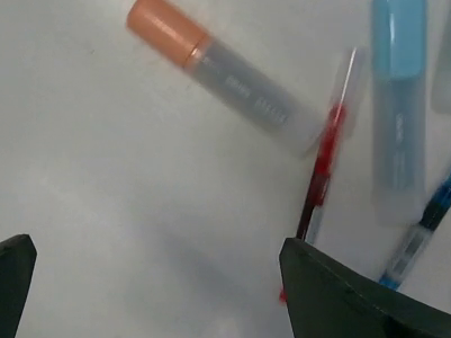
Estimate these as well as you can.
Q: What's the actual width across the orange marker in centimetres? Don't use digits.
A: Two centimetres
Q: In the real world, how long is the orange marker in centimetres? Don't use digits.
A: Twelve centimetres
